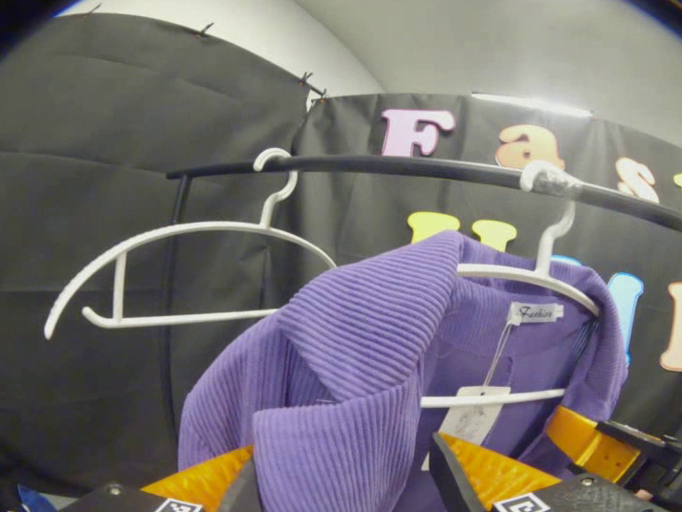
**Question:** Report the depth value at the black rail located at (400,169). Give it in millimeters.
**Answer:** Approx. 243 mm.

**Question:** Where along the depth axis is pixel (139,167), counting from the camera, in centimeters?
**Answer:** Approx. 71.3 cm.

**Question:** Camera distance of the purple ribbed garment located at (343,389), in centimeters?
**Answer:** Approx. 11.6 cm.

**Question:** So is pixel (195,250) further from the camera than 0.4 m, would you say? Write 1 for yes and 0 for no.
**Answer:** 1

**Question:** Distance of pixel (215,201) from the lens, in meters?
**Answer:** Approx. 0.935 m.

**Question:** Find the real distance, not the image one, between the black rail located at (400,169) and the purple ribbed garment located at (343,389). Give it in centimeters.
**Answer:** Approx. 19.9 cm.

